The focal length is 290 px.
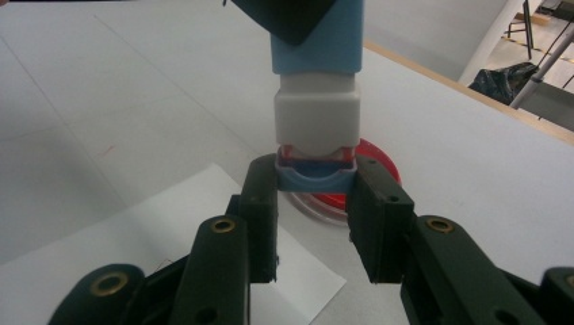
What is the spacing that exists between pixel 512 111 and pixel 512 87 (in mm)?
2055

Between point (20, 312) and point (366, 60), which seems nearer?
point (20, 312)

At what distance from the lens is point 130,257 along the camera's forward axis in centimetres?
13.8

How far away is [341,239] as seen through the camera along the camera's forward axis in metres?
0.168

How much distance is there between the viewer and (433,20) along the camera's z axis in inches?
58.49

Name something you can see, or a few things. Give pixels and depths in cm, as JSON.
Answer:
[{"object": "blue cap", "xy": [316, 178], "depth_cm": 8.9}]

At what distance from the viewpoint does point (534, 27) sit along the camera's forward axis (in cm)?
293.5

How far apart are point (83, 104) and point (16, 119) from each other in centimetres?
3.9

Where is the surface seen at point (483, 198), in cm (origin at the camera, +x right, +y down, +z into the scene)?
(15.0, 2.7, 22.0)

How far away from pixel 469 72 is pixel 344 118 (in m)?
1.937

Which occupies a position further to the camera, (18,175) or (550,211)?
(550,211)

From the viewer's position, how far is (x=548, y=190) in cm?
24.5

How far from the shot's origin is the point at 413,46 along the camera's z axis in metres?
1.595

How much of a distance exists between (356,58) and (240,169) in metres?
0.132

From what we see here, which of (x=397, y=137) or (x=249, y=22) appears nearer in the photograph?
(x=397, y=137)

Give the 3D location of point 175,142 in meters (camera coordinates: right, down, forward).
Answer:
(-0.076, -0.014, 0.203)

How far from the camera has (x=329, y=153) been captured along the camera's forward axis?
0.087 metres

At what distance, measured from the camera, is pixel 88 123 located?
0.665 ft
